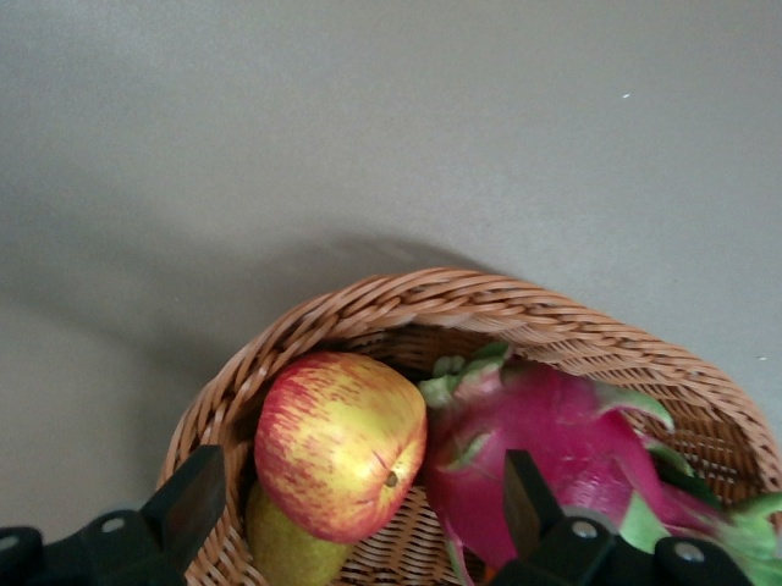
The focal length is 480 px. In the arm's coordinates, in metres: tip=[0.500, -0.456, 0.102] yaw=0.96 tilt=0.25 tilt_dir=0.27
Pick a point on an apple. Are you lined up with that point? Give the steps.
Apple: at (341, 446)
Spot straight below the gripper: (361, 463)
Gap right in the picture ≈ -0.007 m
Gap up in the picture ≈ 0.006 m
Picture right, in the arm's axes = (cos(yaw), sin(yaw)) = (cos(0.96), sin(0.96)) = (0.574, 0.819)
Picture up, in the arm's axes = (-sin(yaw), cos(yaw)) = (-0.819, 0.574)
Move = gap right · picture right + gap up · picture up = -0.007 · (0.574, 0.819) + 0.006 · (-0.819, 0.574) = (-0.009, -0.002) m
Goal = tip + move = (0.500, -0.456) + (-0.009, -0.002) = (0.491, -0.458) m
Distance to move = √((-0.009)² + (-0.002)²) = 0.009 m
Lined up (within 0.02 m)? 0.009 < 0.02, so yes
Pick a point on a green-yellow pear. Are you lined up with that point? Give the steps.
Green-yellow pear: at (287, 557)
Spot straight below the gripper: (361, 463)
Gap right in the picture ≈ -0.033 m
Gap up in the picture ≈ -0.070 m
Picture right, in the arm's axes = (cos(yaw), sin(yaw)) = (cos(0.96), sin(0.96)) = (0.574, 0.819)
Picture up, in the arm's axes = (-sin(yaw), cos(yaw)) = (-0.819, 0.574)
Move = gap right · picture right + gap up · picture up = -0.033 · (0.574, 0.819) + (-0.070) · (-0.819, 0.574) = (0.038, -0.067) m
Goal = tip + move = (0.500, -0.456) + (0.038, -0.067) = (0.538, -0.523) m
Distance to move = √(0.038² + (-0.067)²) = 0.077 m
Lined up (within 0.02 m)? 0.077 ≥ 0.02, so no
